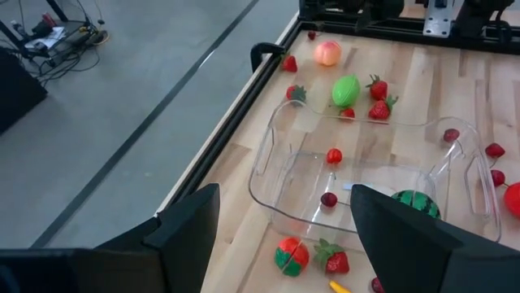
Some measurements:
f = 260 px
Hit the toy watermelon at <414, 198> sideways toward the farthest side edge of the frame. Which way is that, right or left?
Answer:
left
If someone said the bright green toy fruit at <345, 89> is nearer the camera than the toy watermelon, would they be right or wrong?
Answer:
wrong
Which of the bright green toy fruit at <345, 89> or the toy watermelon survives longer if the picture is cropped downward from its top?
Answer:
the toy watermelon
